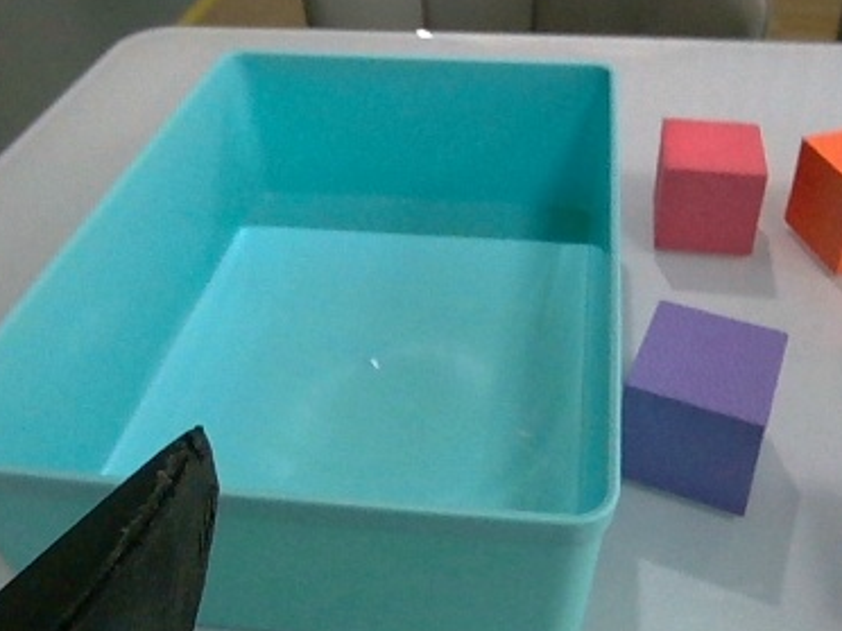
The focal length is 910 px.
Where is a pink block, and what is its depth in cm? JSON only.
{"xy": [709, 161], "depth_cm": 51.4}
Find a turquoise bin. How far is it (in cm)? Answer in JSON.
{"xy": [347, 272], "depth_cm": 53.3}
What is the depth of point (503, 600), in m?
0.307
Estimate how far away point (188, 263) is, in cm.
49.8
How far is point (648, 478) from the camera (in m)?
0.398
